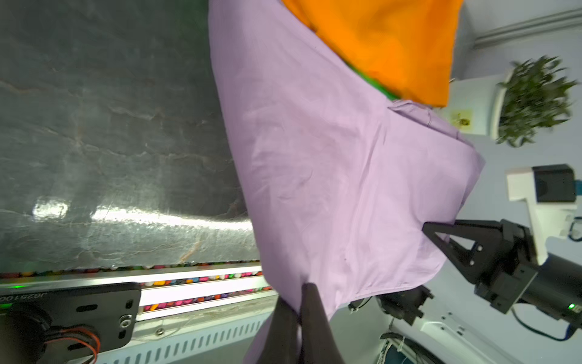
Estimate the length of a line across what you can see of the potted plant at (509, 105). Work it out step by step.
Actual size ≈ 17.1 cm
Edge pixels: (500, 75), (522, 144)
Size in pixels = √((522 − 500)² + (144 − 75)²) = 72 px
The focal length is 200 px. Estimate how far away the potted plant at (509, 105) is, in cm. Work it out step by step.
Distance = focal length × actual size / size in pixels = 200 × 17.1 / 72 = 47.5 cm
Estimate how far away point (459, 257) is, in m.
0.257
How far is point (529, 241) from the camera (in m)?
0.219
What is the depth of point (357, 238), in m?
0.235
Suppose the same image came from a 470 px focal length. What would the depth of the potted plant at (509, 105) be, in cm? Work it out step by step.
Distance = focal length × actual size / size in pixels = 470 × 17.1 / 72 = 111.6 cm
